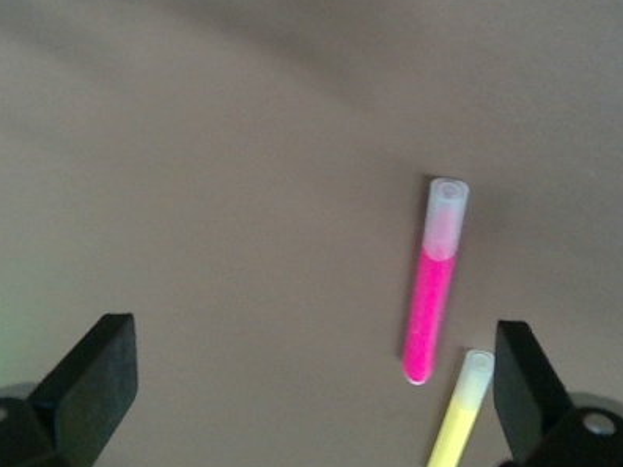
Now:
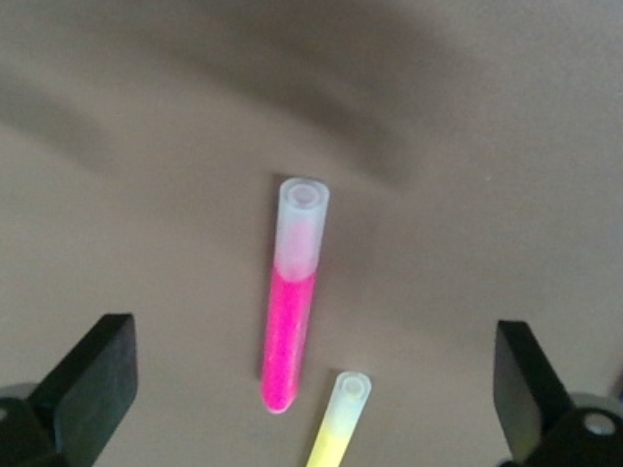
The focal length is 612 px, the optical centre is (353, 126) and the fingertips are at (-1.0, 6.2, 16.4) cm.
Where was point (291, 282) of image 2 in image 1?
[437, 261]
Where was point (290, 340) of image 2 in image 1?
[432, 314]
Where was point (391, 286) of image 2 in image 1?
[515, 266]
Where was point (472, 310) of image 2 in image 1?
[582, 289]
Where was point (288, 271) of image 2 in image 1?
[435, 251]
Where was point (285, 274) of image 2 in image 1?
[432, 254]
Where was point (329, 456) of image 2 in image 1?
[459, 428]
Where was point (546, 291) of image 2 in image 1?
out of view
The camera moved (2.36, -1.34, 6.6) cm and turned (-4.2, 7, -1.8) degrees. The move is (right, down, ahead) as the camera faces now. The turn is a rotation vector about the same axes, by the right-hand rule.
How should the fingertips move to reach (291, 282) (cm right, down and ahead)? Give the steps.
Match in image 1: (437, 261)
Lens distortion: small
Without the rotation = (437, 261) rotated by (4.2, -7, 1.8) degrees = (358, 215)
Parallax in x = 358 − 291 = 67 px
Pixels from centre = 358 − 353 = 5 px
Depth = (focal length × move right − pixels from centre × move ahead) / parallax = (612 × 2.36 − 5 × 6.6) / 67 = (1444.32 − 33) / 67 = 1411.32 / 67 = 21.1 cm
Right of the camera = (x − centre x) × depth / focal length = (291 − 353) × 21.1 / 612 = -2.1 cm
Down from the camera = (y − centre y) × depth / focal length = (282 − 126) × 21.1 / 612 = 5.4 cm
Offset = (right, down, depth) − fingertips = (-2.1, 5.4, 21.1) − (-1.0, 6.2, 16.4) = (-1.1, -0.8, 4.7) cm
Between the fingers? no
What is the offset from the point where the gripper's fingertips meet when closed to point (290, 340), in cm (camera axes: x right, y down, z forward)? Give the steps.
Match in image 1: (432, 314)
Lens distortion: small
Without the rotation = (432, 314) rotated by (4.2, -7, 1.8) degrees = (351, 266)
Parallax in y = 266 − 340 = -74 px
Pixels from centre = 266 − 126 = 140 px
Depth = (focal length × move down − pixels from centre × move ahead) / parallax = (612 × (-1.34) − 140 × 6.6) / (-74) = (-820.08 − 924) / (-74) = -1744.08 / (-74) = 23.6 cm
Right of the camera = (x − centre x) × depth / focal length = (290 − 353) × 23.6 / 612 = -2.4 cm
Down from the camera = (y − centre y) × depth / focal length = (340 − 126) × 23.6 / 612 = 8.3 cm
Offset = (right, down, depth) − fingertips = (-2.4, 8.3, 23.6) − (-1.0, 6.2, 16.4) = (-1.4, 2.1, 7.2) cm
Between the fingers? no
